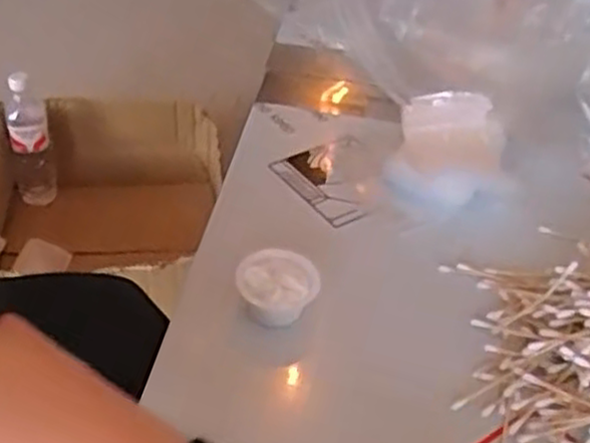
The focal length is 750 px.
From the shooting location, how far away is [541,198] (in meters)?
0.590

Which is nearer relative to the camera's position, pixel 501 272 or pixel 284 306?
pixel 284 306

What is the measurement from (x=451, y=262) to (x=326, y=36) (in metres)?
0.352

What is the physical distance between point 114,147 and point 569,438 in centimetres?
96.3

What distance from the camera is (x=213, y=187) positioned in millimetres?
1267

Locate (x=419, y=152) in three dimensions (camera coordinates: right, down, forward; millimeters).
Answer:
(103, -57, 627)

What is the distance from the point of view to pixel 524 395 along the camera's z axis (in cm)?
45.8

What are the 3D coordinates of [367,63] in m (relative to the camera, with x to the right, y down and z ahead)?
(0.074, -0.162, 0.772)

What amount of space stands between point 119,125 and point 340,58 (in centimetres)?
56.6

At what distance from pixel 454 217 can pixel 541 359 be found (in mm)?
151

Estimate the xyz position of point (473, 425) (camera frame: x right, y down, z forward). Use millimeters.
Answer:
(105, 120, 449)

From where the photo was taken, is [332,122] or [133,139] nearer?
[332,122]

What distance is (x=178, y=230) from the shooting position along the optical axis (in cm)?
126.7

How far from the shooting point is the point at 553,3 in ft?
2.431

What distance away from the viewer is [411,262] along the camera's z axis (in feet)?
1.798

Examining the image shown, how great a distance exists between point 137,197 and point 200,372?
0.828 metres

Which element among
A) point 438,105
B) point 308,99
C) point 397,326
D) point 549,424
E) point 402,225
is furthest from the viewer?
point 308,99

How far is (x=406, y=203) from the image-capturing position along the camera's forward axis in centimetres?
59.7

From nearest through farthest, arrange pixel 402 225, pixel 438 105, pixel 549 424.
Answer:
pixel 549 424 → pixel 402 225 → pixel 438 105

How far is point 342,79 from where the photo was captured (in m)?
0.744

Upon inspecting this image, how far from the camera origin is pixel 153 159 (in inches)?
49.34

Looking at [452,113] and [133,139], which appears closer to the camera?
[452,113]

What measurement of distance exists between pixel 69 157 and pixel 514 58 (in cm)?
80.0
